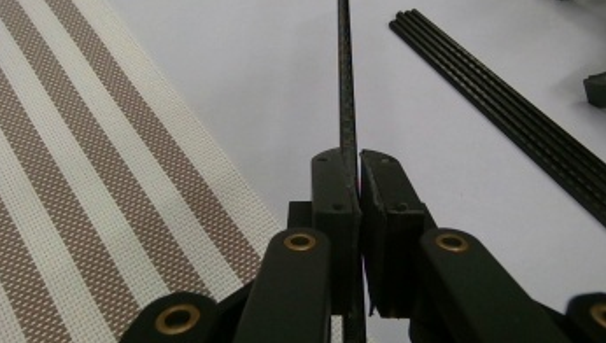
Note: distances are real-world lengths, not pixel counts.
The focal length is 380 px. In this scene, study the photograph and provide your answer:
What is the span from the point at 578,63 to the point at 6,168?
0.307 meters

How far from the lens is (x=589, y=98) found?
205 mm

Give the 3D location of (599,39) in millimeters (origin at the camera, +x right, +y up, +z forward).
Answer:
(194, 86, 236)

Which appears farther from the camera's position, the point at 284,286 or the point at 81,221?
the point at 81,221

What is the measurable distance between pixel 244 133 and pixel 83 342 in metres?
0.101

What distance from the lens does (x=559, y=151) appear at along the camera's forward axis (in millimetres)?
186

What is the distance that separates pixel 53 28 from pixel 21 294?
135mm

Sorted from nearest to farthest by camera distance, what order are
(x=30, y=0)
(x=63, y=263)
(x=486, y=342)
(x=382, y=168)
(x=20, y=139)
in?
1. (x=486, y=342)
2. (x=382, y=168)
3. (x=63, y=263)
4. (x=20, y=139)
5. (x=30, y=0)

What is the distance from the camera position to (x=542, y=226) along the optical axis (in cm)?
17.1

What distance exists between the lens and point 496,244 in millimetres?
165

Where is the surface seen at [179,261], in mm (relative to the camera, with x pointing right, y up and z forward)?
(-48, -35, 151)

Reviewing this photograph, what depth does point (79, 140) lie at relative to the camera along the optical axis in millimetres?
171

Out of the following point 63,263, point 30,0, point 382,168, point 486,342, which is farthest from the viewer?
point 30,0

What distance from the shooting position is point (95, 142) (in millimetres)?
171

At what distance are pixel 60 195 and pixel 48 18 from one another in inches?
4.18

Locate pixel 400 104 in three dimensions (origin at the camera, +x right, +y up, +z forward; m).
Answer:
(0.051, 0.035, 0.196)

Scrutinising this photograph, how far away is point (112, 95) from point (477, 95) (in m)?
0.185

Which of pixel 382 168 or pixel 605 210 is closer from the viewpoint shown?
pixel 382 168

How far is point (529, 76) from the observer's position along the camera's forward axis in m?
0.215

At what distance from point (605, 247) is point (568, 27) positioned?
15.3cm

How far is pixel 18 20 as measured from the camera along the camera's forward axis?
0.200 meters

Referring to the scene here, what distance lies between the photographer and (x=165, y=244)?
0.503 ft

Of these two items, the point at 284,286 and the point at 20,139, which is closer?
the point at 284,286
